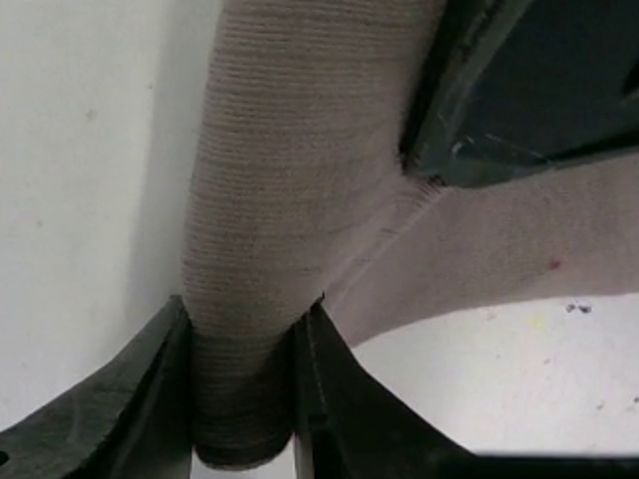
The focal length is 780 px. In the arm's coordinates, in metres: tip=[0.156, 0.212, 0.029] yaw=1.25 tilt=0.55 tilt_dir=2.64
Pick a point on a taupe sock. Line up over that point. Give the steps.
Taupe sock: pixel (305, 212)
Spot straight below the gripper: (243, 316)
Offset right in the picture ≈ 0.009 m
Offset up in the picture ≈ 0.028 m
Picture right, in the arm's axes = (cos(yaw), sin(yaw)) = (cos(1.25), sin(1.25)) = (0.315, 0.949)
Picture up, in the arm's axes = (-sin(yaw), cos(yaw)) = (-0.949, 0.315)
Move = offset right · picture right + offset up · picture up = 0.009 · (0.315, 0.949) + 0.028 · (-0.949, 0.315) = (-0.024, 0.017) m
New position = tip + move = (0.156, 0.212) + (-0.024, 0.017) = (0.132, 0.229) m
Length of the move = √((-0.024)² + 0.017²) = 0.029 m
Lined up before the move (within 0.02 m)? 0.029 ≥ 0.02, so no
